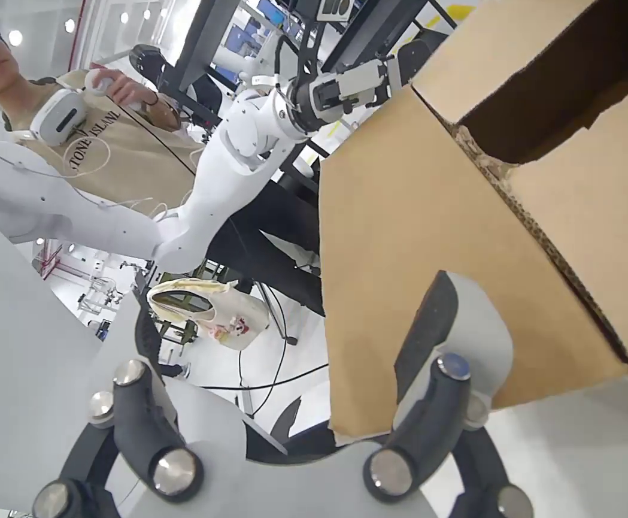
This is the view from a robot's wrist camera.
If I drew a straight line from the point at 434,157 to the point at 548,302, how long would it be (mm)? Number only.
124

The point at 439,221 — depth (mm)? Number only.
174

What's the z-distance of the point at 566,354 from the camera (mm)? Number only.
103

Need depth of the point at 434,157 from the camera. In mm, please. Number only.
203

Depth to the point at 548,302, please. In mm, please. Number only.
114

